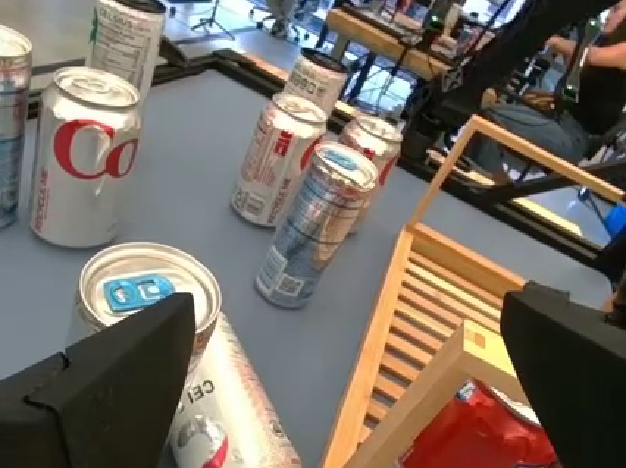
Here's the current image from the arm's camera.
After rotating the image 360 degrees, is the slim blue-and-silver can @ 340,176 on the left or right of the blue-topped can @ 138,272?
(a) left
(b) right
b

If the blue-topped can @ 138,272 were pushed toward the right edge of the photo, would it get horizontally farther from the slim blue-and-silver can @ 340,176?
(a) yes
(b) no
b

If the arm drove the camera straight at either of the slim blue-and-silver can @ 340,176 or the blue-topped can @ 138,272 at the same speed, which would leave less time to stop before impact?
(a) the slim blue-and-silver can
(b) the blue-topped can
b

Sorting objects by depth in ascending order, with depth measured from the camera, which comes last, the slim blue-and-silver can @ 340,176 or the blue-topped can @ 138,272?
(a) the blue-topped can
(b) the slim blue-and-silver can
b

